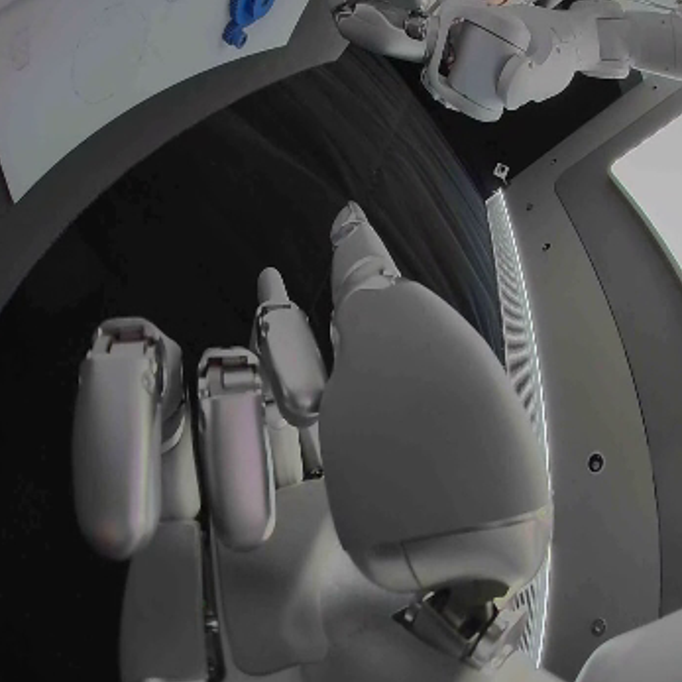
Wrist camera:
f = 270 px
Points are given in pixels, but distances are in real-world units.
### Find the distance between point column 513, row 374 and point column 435, row 166. A rough figure will do. Answer in a sentence.
As the crow flies, point column 513, row 374 to point column 435, row 166 is 1281 millimetres.

### Find the distance between point column 215, row 156 and point column 179, row 95. A rough figure will do. Answer in a sentence.
As the crow flies, point column 215, row 156 to point column 179, row 95 is 333 millimetres.

### Find the distance between point column 335, row 187 and point column 547, row 401. A rough figure will do. Answer in a sentence.
As the crow flies, point column 335, row 187 to point column 547, row 401 is 1448 millimetres.

### Can you tell if point column 513, row 374 is more than 3000 millimetres away from the camera?
no

### Say which is more distant from the camera: point column 547, row 401 or point column 335, row 187. Answer in a sentence.
For point column 547, row 401 versus point column 335, row 187, the deeper object is point column 547, row 401.

### What's the difference between how far point column 435, row 166 is and how far point column 179, row 95 is from the camera? A rough figure will do. Answer in a sentence.
Along the optical axis, point column 435, row 166 lies beyond point column 179, row 95 by 1460 millimetres.

### What's the range from the camera to point column 215, row 156? A rough figure will do. Answer in a sentence.
Point column 215, row 156 appears at a camera distance of 499 millimetres.

### How far is point column 228, row 319 from where the picture was taken? A rough figure will do. Answer in a sentence.
The distance between the lens and point column 228, row 319 is 469 millimetres.

